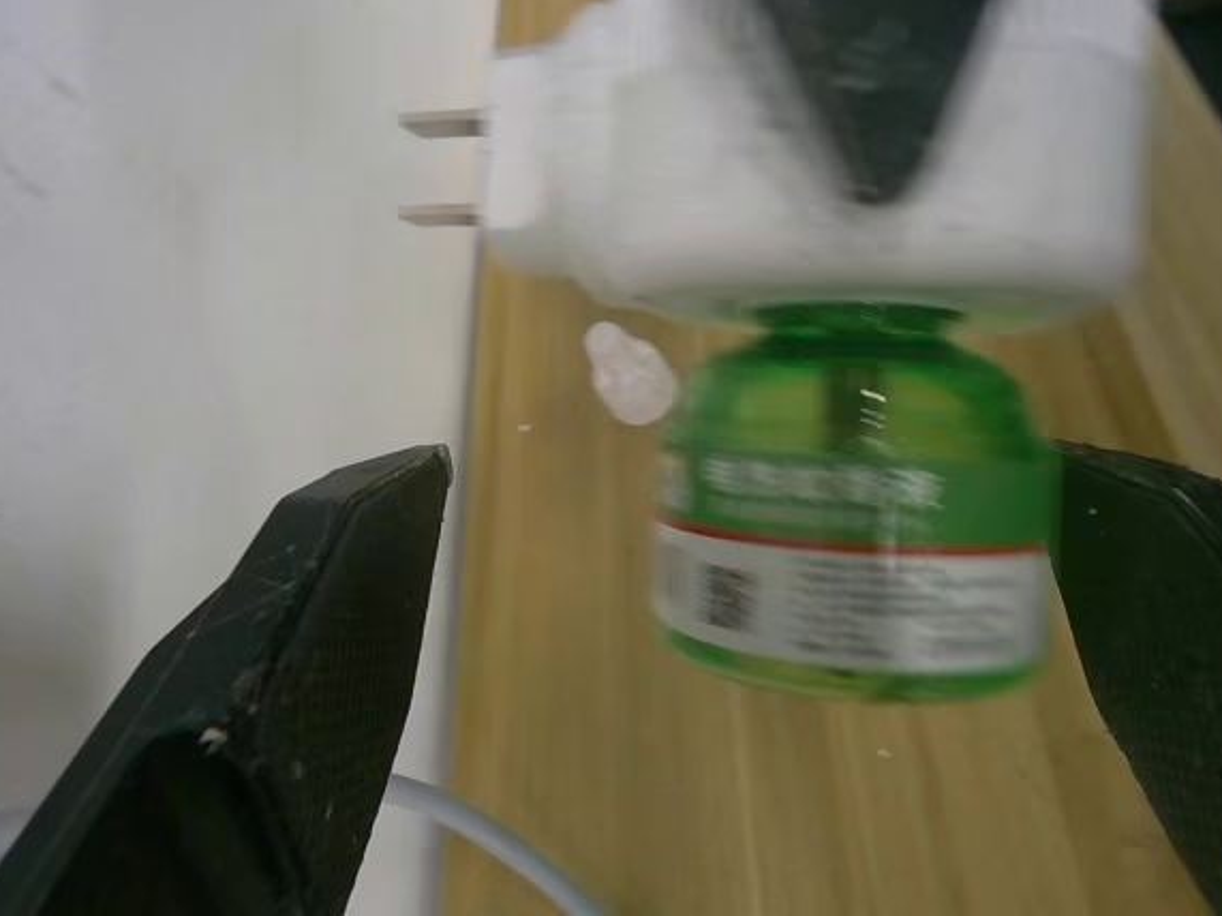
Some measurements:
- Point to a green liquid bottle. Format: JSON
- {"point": [854, 533]}
